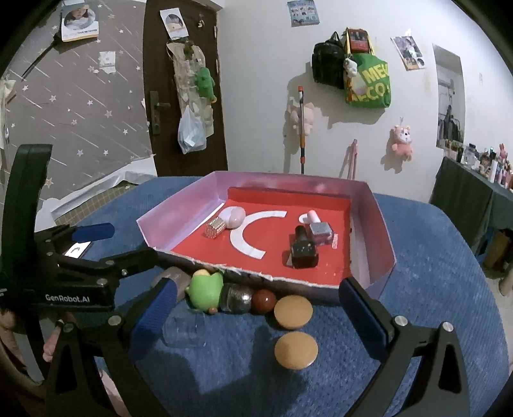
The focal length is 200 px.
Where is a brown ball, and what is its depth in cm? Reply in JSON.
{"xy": [264, 300], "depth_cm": 18.6}
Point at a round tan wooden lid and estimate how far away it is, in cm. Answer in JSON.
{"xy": [296, 349], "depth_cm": 14.0}
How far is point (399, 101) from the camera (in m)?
0.91
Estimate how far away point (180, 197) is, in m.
0.33
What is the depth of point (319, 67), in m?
0.92
